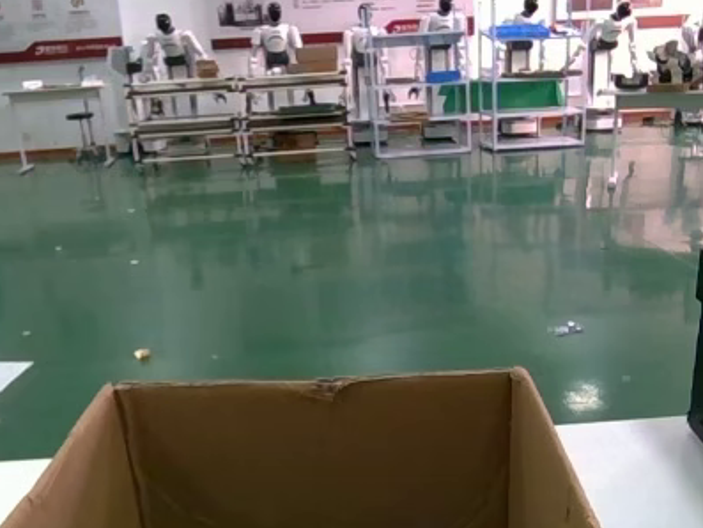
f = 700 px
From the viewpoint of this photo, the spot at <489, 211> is 4.421 m away.
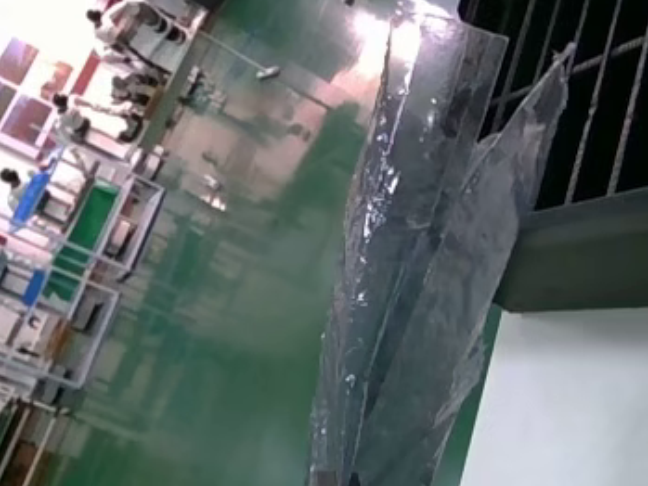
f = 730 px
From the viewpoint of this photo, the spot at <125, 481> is 4.280 m away.
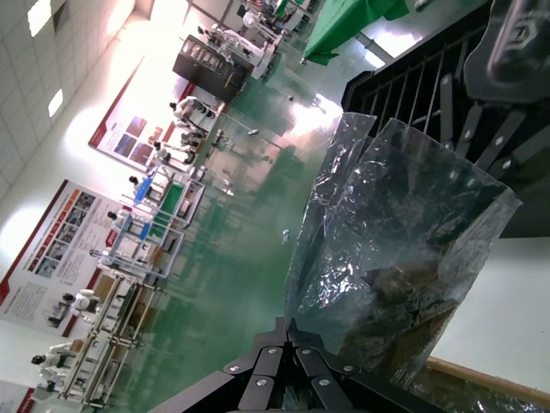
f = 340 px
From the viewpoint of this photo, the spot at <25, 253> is 6.339 m away.
